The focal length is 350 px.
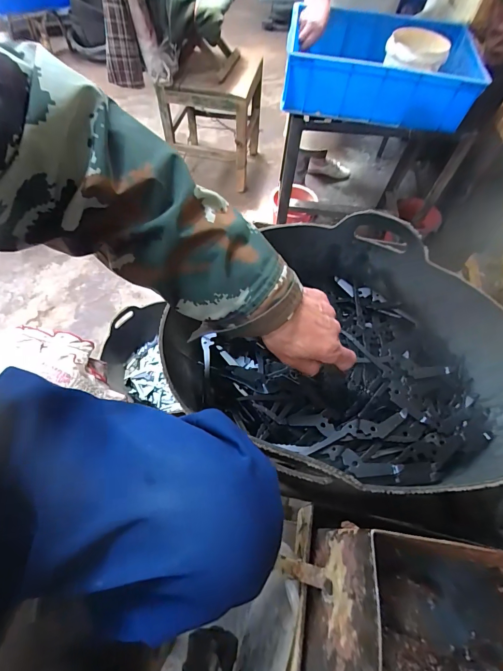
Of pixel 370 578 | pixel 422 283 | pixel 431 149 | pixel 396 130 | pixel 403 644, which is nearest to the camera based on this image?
pixel 370 578

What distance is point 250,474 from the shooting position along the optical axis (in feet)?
0.78

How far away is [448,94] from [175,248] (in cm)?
104.3

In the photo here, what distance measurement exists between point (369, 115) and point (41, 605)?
53.17 inches

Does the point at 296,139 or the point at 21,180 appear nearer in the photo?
the point at 21,180

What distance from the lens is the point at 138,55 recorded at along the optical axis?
1451 millimetres

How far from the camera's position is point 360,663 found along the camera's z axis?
0.24 metres

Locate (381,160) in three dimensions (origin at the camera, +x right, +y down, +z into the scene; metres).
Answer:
(0.818, -1.110, 2.215)

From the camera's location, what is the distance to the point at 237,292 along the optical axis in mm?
322

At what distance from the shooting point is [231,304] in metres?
0.33

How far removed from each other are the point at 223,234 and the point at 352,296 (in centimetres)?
32.9

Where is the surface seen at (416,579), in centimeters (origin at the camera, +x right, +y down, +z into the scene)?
(18.3, 27.2, 39.4)

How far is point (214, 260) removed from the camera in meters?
0.30

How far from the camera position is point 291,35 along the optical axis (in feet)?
3.29

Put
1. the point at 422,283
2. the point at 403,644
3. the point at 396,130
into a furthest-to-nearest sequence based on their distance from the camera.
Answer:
1. the point at 396,130
2. the point at 422,283
3. the point at 403,644

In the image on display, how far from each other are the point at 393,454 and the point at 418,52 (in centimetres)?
108.6

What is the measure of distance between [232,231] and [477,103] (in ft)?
4.90

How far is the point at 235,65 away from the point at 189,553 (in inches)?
77.44

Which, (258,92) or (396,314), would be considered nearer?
(396,314)

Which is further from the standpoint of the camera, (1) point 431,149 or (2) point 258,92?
(2) point 258,92

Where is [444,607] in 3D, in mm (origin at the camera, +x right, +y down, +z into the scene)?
(209, 294, 386)

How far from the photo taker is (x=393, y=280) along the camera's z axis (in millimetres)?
554

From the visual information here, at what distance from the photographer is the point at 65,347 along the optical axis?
51.3cm
